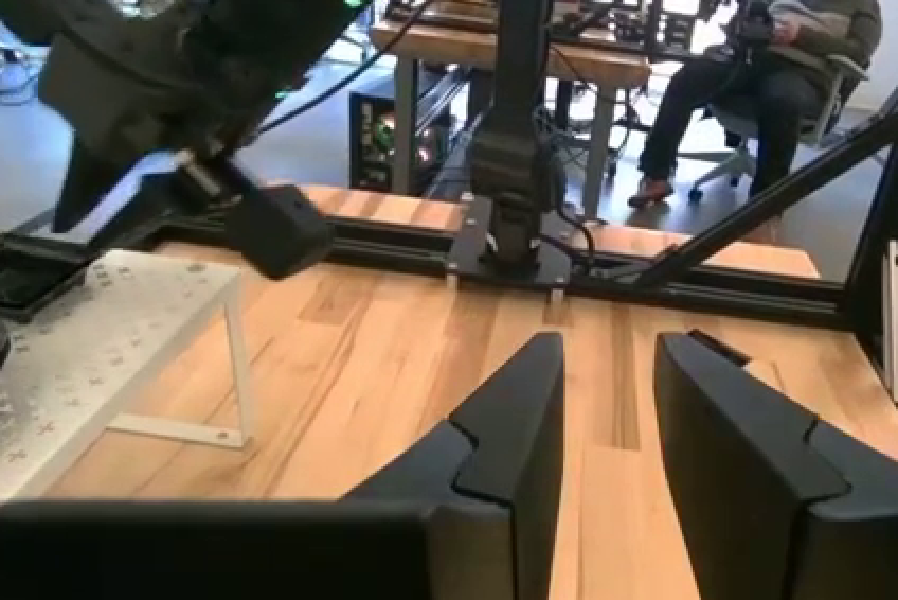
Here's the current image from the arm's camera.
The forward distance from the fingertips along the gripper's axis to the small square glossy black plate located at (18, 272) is 25 cm.
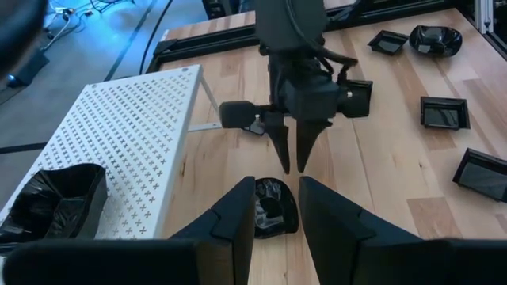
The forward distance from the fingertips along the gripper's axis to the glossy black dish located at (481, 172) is 21 cm.
